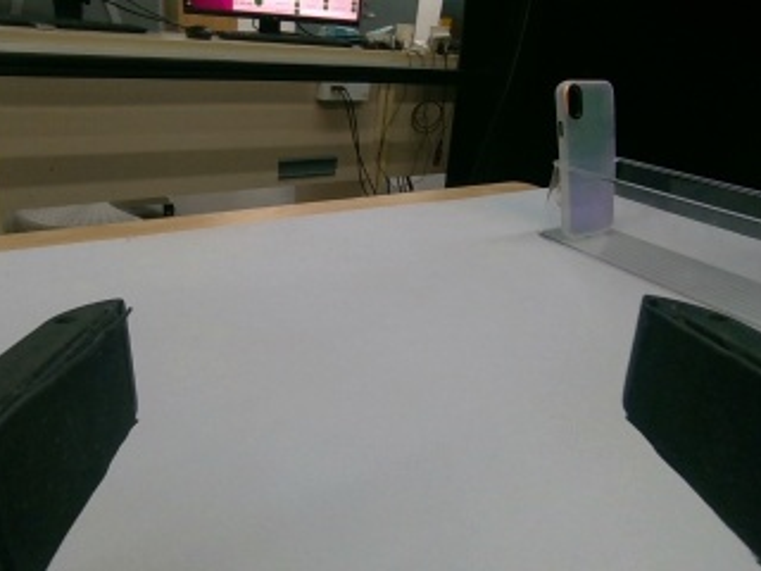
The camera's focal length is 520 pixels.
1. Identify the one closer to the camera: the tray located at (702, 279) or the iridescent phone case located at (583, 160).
the tray
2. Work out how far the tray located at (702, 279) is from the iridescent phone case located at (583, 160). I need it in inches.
around 5.8 inches
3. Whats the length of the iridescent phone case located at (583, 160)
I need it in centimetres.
around 14.4 centimetres
